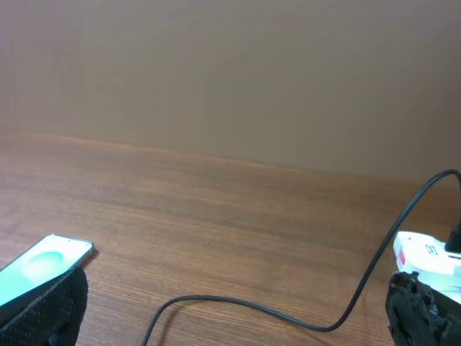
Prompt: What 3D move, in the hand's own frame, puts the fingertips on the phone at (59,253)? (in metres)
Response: left by 0.206 metres, down by 0.160 metres, forward by 0.210 metres

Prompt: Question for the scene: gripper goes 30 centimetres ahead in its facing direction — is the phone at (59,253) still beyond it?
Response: no

